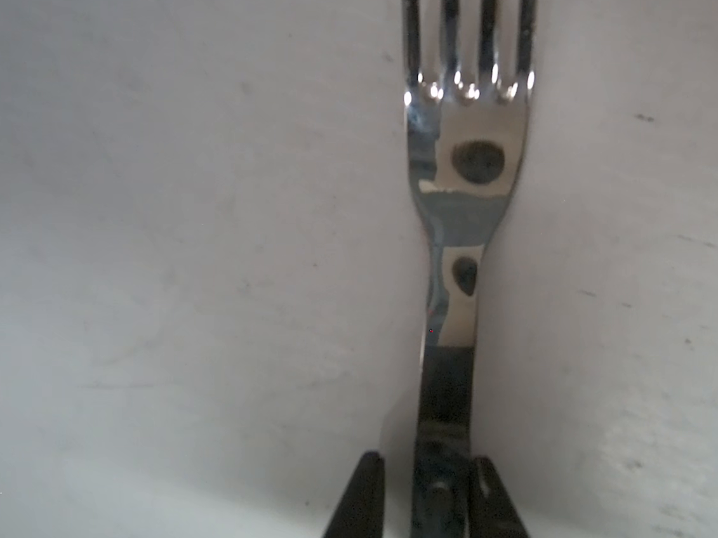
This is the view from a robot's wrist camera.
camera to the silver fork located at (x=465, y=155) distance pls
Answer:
75 mm
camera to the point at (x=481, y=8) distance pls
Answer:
69 mm
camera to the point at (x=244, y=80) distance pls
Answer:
86 mm
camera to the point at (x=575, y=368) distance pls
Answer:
81 mm
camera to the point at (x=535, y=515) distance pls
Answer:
90 mm
